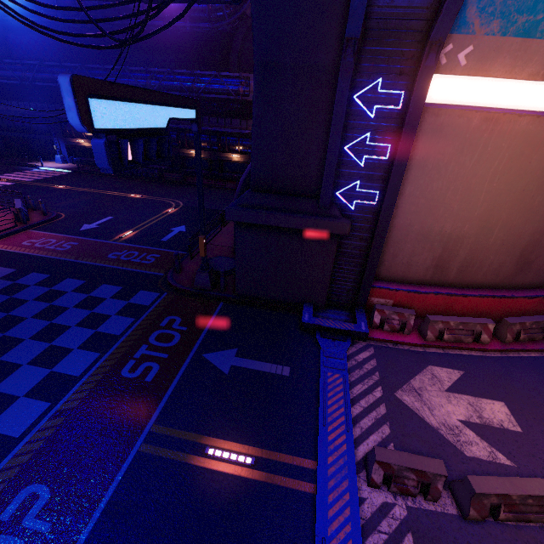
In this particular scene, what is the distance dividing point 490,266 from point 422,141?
236 inches

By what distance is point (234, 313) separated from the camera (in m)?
11.2

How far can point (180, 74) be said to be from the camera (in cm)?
2950

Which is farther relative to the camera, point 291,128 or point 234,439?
point 291,128

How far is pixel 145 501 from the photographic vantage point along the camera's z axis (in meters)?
5.58

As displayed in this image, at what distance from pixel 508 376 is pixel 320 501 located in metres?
7.90

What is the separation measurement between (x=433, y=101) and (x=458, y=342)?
8.49 meters

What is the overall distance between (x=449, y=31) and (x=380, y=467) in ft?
34.3

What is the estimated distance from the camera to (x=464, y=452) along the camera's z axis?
272 inches

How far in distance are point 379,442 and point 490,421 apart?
11.5 ft

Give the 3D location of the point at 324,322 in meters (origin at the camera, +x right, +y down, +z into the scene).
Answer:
(1.99, 1.92, 10.34)

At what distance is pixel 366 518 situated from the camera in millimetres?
5605

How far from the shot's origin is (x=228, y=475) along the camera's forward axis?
609 cm

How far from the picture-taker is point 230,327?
10375 millimetres

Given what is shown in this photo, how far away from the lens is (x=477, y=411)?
7945mm

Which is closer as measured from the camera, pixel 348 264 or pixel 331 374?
pixel 331 374

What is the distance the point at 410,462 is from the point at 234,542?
12.8 ft

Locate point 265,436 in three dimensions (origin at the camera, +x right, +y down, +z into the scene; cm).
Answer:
(-16, 417, 690)

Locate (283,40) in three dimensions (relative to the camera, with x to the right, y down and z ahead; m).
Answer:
(0.32, -6.53, 7.67)

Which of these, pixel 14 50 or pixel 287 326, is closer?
pixel 287 326

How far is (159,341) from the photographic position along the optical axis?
951cm

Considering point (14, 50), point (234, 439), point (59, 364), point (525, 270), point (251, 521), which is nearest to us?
point (251, 521)

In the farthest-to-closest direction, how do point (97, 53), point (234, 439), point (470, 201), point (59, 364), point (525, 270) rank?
point (97, 53) → point (525, 270) → point (470, 201) → point (59, 364) → point (234, 439)
